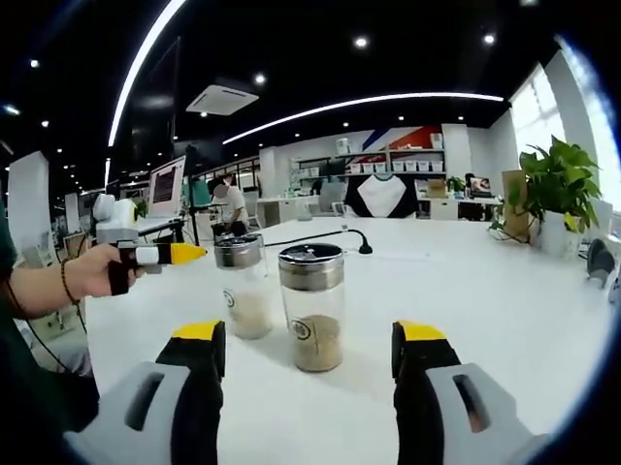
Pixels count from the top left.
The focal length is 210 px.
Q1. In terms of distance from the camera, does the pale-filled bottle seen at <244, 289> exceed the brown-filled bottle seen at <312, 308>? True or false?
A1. True.

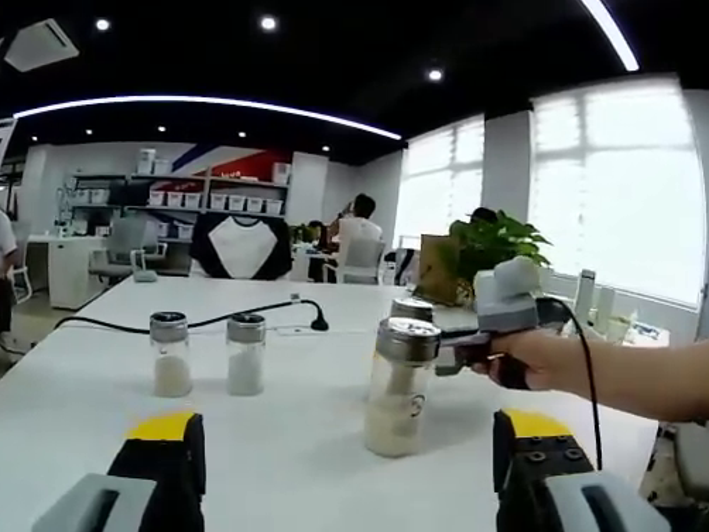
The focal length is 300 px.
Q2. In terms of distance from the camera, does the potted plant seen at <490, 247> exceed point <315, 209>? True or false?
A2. False.

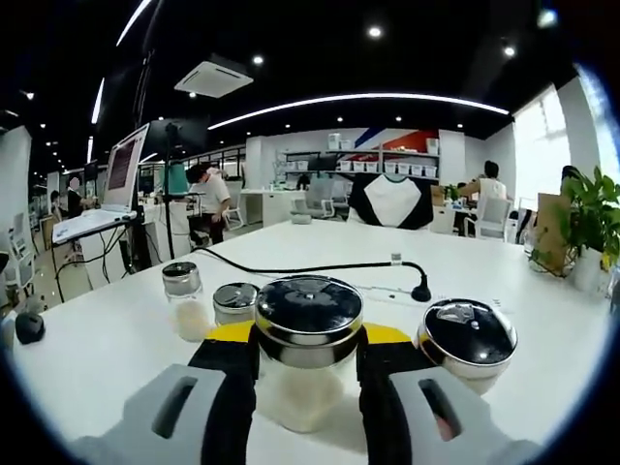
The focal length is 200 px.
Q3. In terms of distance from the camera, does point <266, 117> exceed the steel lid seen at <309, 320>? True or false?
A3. True.

